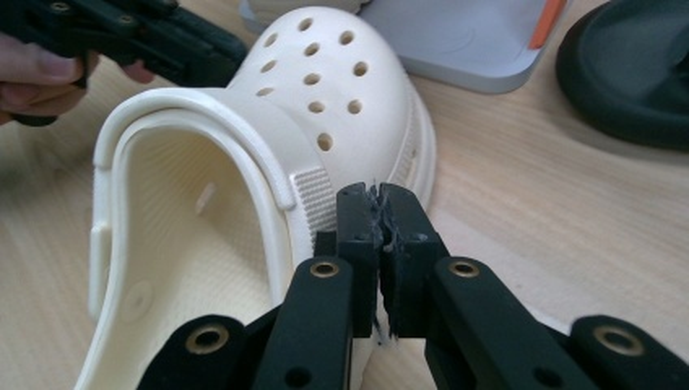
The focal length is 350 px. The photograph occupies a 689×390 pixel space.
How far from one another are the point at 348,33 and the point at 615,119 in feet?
0.443

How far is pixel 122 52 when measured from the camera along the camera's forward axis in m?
0.163

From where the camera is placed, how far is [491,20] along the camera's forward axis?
0.741 feet

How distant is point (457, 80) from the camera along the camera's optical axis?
213 mm

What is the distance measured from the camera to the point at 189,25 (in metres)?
0.174

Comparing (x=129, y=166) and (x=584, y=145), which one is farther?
(x=584, y=145)

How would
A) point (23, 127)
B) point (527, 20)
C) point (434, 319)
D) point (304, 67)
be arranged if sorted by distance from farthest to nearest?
point (23, 127)
point (527, 20)
point (304, 67)
point (434, 319)

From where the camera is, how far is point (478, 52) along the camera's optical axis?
21.3cm

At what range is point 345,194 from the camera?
3.98 inches

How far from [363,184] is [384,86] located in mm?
63

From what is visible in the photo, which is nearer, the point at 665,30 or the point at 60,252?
the point at 665,30

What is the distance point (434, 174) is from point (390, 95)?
5.7cm

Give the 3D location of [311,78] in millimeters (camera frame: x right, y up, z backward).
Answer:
(-15, 53, -162)

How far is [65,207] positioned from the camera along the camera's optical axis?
240 mm

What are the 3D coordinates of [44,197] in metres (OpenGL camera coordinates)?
(-0.213, -0.002, -0.250)

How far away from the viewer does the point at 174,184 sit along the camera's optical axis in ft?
0.502

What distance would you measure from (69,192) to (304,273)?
0.257 metres

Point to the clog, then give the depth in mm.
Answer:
(325,73), 161 mm
